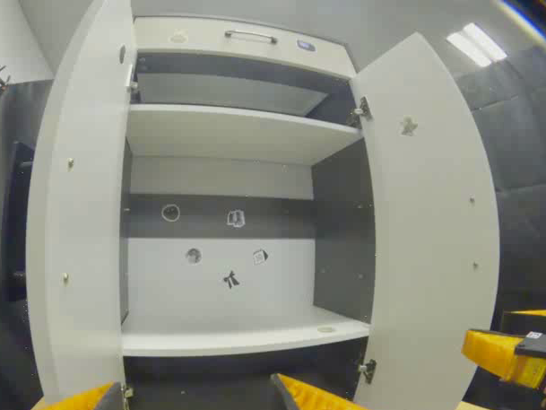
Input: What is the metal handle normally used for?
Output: It is normally used to grip and pull something open or closed.
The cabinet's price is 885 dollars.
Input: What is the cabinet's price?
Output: The cabinet's price is 885 dollars.
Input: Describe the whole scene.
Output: A white cabinet stands with both doors swung wide open, showing its shelves and a dark grey interior. Several small stickers or decals are on the back panel, and there is a handle on the panel at the top. Yellow and black gripper parts show along the bottom and right edges, with dark surfaces on either side of the cabinet.
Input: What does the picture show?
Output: It shows an open white cabinet with small decals inside, seen from a camera near yellow and black gripper parts.
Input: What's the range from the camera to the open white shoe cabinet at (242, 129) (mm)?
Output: 615mm.
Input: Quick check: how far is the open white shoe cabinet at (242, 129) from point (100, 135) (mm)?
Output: 371mm.
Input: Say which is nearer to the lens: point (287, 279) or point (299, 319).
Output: Point (299, 319).
